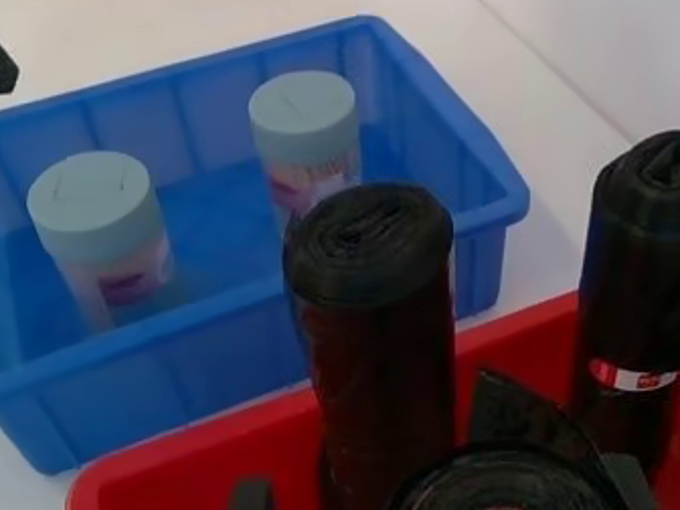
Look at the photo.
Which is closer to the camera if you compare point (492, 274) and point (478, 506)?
Point (478, 506)

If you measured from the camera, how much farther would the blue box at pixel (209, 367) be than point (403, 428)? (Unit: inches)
4.1 in

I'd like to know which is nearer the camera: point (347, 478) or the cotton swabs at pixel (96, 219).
Point (347, 478)

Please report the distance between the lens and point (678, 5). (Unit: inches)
14.8 in

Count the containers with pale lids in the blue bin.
There are two containers with pale lids in the blue bin.

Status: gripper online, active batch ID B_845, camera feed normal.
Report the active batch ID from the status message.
The active batch ID is B_845.

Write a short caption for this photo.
Lidded containers and black rolls in plastic bins

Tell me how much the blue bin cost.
I can't tell what the blue bin cost from the photo.

